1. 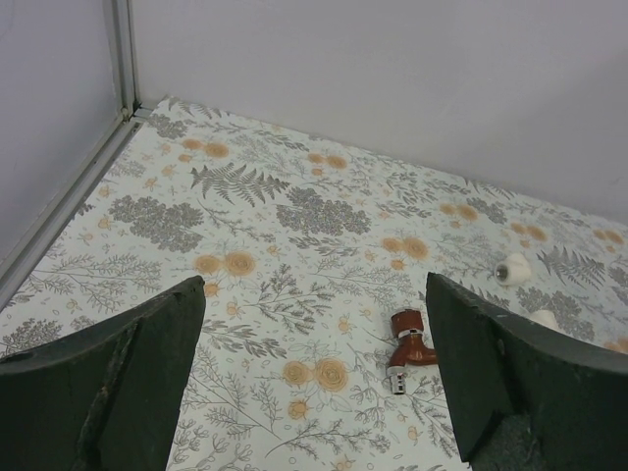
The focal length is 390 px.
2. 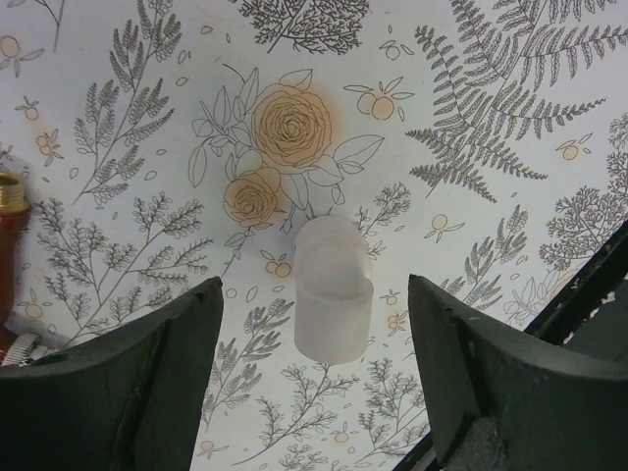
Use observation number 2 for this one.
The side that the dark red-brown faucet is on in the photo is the left.
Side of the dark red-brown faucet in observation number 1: right.
